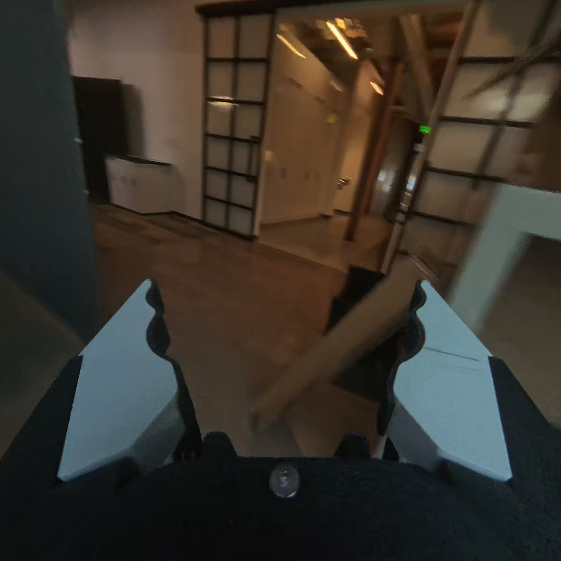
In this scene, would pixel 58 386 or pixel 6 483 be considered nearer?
pixel 6 483

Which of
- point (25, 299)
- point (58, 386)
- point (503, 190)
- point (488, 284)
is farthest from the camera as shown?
point (25, 299)

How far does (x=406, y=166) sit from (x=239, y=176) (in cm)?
328.2

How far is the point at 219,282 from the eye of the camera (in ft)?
8.036

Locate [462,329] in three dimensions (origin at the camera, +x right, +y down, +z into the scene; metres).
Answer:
(0.063, 0.017, 0.089)

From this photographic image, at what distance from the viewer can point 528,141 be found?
898 millimetres

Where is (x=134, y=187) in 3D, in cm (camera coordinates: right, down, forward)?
(-218.2, -137.6, 412.8)

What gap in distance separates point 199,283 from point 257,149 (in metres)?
2.009

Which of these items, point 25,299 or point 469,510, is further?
point 25,299

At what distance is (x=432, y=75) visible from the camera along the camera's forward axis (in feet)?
13.940

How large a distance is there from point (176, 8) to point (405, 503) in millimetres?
5040

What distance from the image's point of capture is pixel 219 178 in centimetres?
386.8

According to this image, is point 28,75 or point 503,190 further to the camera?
point 28,75

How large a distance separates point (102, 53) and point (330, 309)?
18.278 feet

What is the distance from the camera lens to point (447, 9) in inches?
89.88

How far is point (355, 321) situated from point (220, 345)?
107.9 centimetres

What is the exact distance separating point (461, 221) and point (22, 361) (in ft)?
10.886

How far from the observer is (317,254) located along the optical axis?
378.2cm

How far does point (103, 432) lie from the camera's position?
0.201ft

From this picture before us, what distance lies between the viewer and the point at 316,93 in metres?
4.374

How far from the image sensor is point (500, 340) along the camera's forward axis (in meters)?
0.723

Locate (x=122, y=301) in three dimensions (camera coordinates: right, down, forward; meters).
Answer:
(-1.130, 0.155, 1.933)

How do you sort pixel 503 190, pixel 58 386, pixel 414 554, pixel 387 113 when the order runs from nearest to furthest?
pixel 414 554, pixel 58 386, pixel 503 190, pixel 387 113
